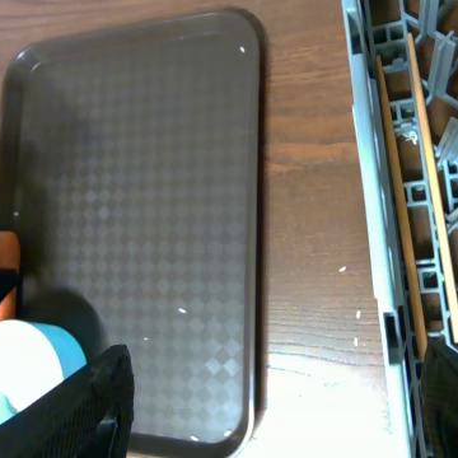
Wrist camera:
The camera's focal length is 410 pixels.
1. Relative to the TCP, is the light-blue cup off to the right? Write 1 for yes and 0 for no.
0
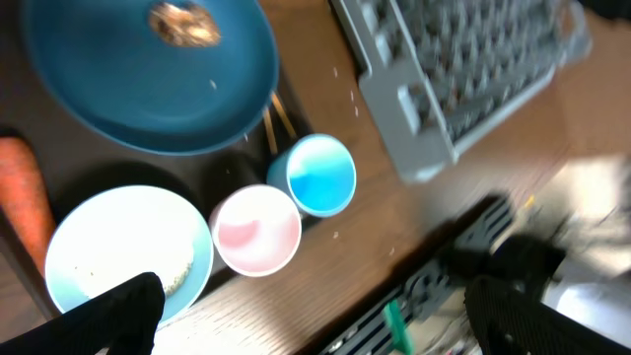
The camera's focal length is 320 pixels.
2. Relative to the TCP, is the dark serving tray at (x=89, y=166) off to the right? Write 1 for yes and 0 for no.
0
